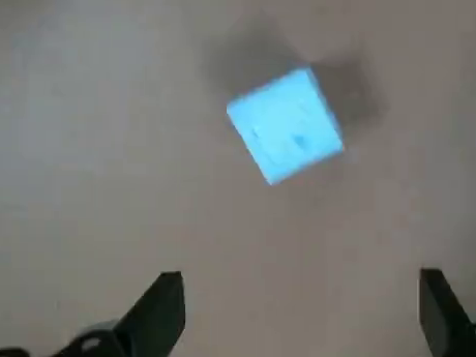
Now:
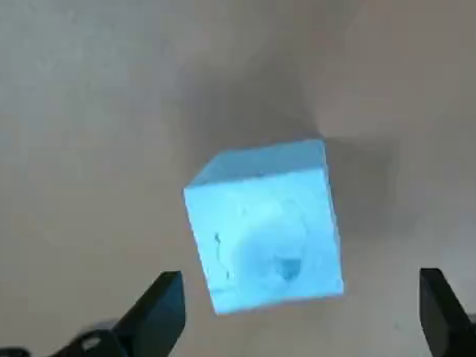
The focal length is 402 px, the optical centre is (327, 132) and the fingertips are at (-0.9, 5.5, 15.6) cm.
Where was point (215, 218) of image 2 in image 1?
[251, 121]
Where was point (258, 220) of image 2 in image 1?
[277, 115]
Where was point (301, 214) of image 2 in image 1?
[301, 104]
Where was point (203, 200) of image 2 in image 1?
[241, 111]
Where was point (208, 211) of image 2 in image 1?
[246, 118]
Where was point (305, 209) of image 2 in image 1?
[302, 100]
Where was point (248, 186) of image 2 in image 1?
[267, 95]
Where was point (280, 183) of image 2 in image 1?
[284, 87]
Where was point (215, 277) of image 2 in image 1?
[261, 160]
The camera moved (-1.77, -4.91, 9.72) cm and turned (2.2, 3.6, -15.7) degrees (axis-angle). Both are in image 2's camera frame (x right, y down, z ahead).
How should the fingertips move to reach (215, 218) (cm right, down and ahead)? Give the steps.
Match in image 1: (251, 121)
Lens distortion: small
Without the rotation = (251, 121) rotated by (-2.2, -3.6, 15.7) degrees = (229, 112)
Shift in y = 112 − 218 = -106 px
Pixels from centre = 112 − 132 = -20 px
Depth = (focal length × move down − pixels from centre × move ahead) / shift = (402 × (-4.91) − (-20) × 9.72) / (-106) = (-1973.82 − (-194.4)) / (-106) = -1779.42 / (-106) = 16.8 cm
Right of the camera = (x − centre x) × depth / focal length = (215 − 327) × 16.8 / 402 = -4.7 cm
Down from the camera = (y − centre y) × depth / focal length = (218 − 132) × 16.8 / 402 = 3.6 cm
From the fingertips = (right, down, depth) − fingertips = (-4.7, 3.6, 16.8) − (-0.9, 5.5, 15.6) = (-3.8, -1.9, 1.2) cm
Between the fingers? maybe
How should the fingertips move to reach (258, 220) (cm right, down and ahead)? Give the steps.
Match in image 1: (277, 115)
Lens distortion: small
Without the rotation = (277, 115) rotated by (-2.2, -3.6, 15.7) degrees = (256, 114)
Shift in y = 114 − 220 = -106 px
Pixels from centre = 114 − 132 = -18 px
Depth = (focal length × move down − pixels from centre × move ahead) / shift = (402 × (-4.91) − (-18) × 9.72) / (-106) = (-1973.82 − (-174.96)) / (-106) = -1798.86 / (-106) = 17.0 cm
Right of the camera = (x − centre x) × depth / focal length = (258 − 327) × 17.0 / 402 = -2.9 cm
Down from the camera = (y − centre y) × depth / focal length = (220 − 132) × 17.0 / 402 = 3.7 cm
From the fingertips = (right, down, depth) − fingertips = (-2.9, 3.7, 17.0) − (-0.9, 5.5, 15.6) = (-2.0, -1.8, 1.4) cm
Between the fingers? no
